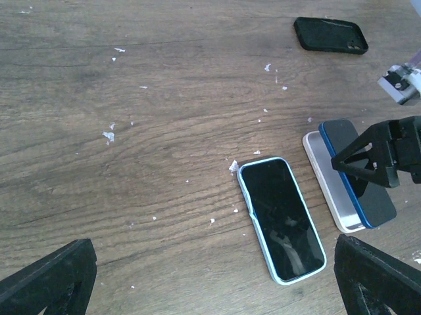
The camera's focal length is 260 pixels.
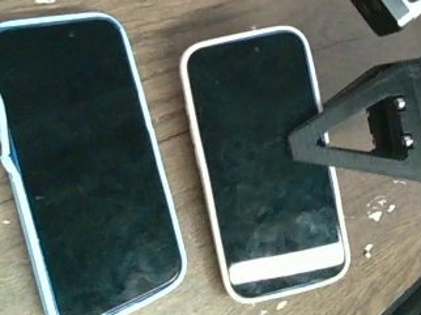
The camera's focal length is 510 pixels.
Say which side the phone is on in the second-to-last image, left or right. right
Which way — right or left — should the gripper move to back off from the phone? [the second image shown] right
